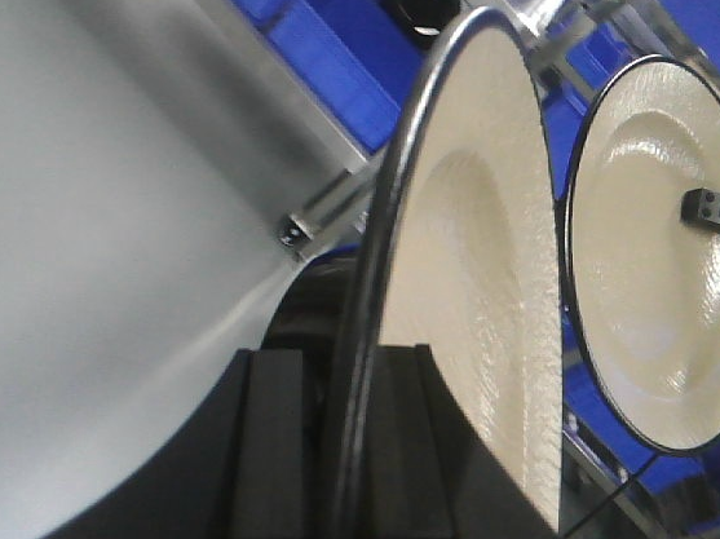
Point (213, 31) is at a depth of 2051 mm.
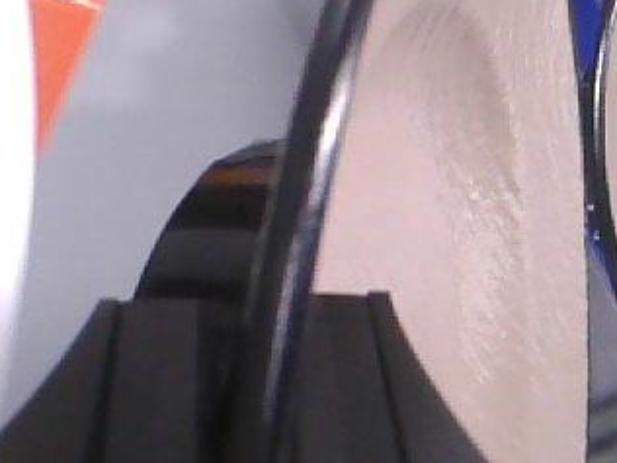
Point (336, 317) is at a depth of 101 mm.
